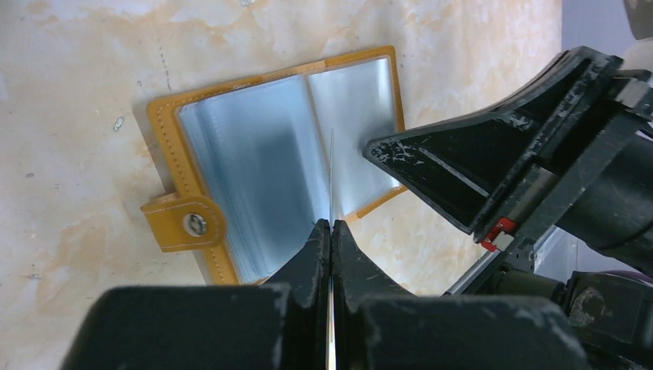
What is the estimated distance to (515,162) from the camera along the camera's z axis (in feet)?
0.530

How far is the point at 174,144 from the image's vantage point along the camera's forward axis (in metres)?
0.143

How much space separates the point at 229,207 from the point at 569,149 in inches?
6.34

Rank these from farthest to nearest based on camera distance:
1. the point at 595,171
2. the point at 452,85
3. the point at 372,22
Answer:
the point at 452,85 → the point at 372,22 → the point at 595,171

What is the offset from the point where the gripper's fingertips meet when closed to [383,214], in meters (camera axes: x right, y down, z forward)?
(0.039, 0.003, 0.102)

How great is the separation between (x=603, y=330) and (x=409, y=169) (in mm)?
229

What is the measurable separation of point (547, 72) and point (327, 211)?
137mm

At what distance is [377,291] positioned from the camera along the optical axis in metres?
0.077

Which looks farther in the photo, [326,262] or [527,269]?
[527,269]

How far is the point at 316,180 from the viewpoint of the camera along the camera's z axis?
7.78 inches

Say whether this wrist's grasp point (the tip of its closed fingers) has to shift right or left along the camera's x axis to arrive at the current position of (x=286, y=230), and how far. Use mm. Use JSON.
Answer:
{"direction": "left", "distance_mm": 26}

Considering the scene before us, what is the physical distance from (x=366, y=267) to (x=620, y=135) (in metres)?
0.121

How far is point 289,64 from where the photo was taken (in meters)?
0.184

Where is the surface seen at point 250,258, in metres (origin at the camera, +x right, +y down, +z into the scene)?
(-0.042, 0.038, 0.172)

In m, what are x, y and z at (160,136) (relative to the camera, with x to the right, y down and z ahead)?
(-0.074, -0.021, 0.142)

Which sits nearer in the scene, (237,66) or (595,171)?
(595,171)

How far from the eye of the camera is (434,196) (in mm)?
193

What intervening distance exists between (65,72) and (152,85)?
1.17 inches

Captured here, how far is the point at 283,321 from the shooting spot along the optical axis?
3.3 cm

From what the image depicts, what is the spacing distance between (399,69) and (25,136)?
0.213m

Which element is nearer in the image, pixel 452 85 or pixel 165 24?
pixel 165 24

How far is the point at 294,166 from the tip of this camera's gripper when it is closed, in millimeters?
51

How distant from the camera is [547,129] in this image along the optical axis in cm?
15.1

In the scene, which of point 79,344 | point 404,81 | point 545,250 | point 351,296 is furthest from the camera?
point 545,250

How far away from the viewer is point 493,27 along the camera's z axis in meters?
0.321

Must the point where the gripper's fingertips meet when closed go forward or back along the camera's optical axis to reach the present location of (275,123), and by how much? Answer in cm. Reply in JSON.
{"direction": "forward", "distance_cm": 2.5}

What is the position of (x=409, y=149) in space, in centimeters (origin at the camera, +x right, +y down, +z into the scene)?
(4.5, -2.1, 19.6)
